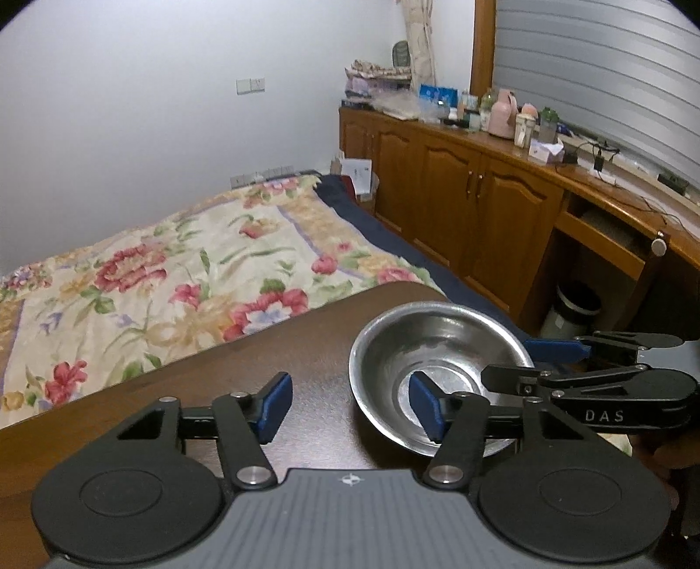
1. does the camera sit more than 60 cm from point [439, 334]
no
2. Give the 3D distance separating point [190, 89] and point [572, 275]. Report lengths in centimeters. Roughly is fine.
The Euclidean distance from point [190, 89] to point [572, 275] measures 219 cm.
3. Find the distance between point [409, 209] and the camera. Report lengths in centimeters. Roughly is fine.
From the viewpoint of this photo, point [409, 209] is 169 cm away.
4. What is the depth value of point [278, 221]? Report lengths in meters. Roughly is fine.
Point [278, 221] lies at roughly 1.03 m from the camera.
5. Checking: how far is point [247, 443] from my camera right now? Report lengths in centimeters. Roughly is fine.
In this image, the depth of point [247, 443] is roughly 7 cm.
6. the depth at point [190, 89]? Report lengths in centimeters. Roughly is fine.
The range from the camera to point [190, 89] is 136 cm.
